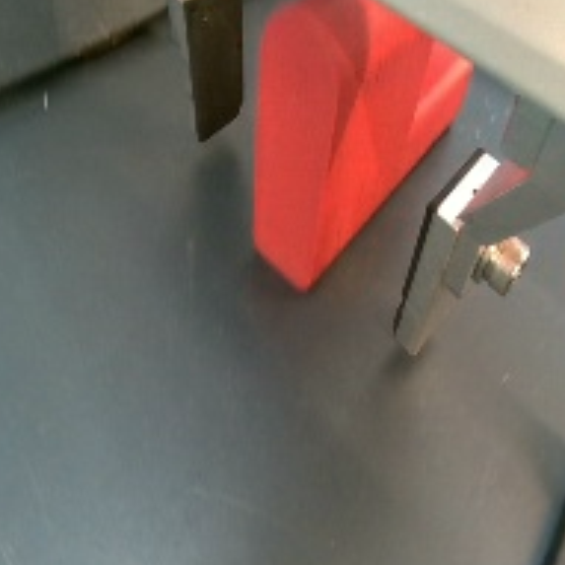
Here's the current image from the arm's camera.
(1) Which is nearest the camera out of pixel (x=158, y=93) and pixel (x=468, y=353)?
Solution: Pixel (x=468, y=353)
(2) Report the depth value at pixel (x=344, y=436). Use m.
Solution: ~0.122 metres
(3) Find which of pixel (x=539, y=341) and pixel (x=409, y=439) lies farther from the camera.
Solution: Pixel (x=539, y=341)
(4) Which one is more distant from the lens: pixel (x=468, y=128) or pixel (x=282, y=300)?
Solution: Pixel (x=468, y=128)
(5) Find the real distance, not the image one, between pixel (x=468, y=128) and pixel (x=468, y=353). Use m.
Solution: ~0.091 metres
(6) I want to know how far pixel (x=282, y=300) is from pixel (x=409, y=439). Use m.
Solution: ~0.048 metres
